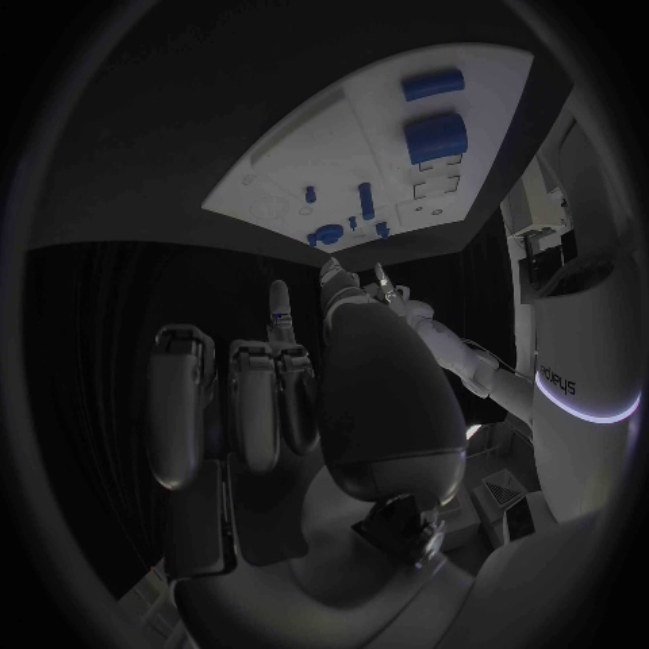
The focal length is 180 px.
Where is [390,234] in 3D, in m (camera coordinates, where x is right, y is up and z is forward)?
(0.176, 0.181, 0.419)

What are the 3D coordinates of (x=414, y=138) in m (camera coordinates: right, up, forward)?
(0.088, 0.139, 0.123)

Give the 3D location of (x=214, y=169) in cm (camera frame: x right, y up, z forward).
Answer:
(-12.2, 14.3, 16.1)

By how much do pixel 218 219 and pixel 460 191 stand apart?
0.41 m

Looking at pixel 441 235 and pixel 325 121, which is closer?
pixel 325 121

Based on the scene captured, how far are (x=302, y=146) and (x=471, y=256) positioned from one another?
1.63 metres

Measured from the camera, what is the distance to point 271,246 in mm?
419

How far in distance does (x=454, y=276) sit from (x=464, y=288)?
118mm

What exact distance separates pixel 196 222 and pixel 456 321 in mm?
1738

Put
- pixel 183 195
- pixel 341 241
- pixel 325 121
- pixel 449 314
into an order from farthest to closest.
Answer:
pixel 449 314
pixel 341 241
pixel 183 195
pixel 325 121

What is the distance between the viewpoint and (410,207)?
0.28 m

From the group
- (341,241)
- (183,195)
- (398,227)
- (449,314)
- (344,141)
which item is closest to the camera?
(344,141)

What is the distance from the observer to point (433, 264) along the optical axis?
4.251ft

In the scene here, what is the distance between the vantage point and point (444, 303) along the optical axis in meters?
1.32

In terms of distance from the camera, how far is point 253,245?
1.260ft

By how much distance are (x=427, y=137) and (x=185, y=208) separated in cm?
30.6

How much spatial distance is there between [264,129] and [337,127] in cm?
7.1

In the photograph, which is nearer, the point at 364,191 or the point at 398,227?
the point at 364,191

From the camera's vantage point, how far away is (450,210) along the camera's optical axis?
0.29m

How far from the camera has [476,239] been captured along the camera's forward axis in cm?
107.0

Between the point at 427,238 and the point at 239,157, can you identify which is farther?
the point at 427,238

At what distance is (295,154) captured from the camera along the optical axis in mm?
148

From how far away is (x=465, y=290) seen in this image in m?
1.22
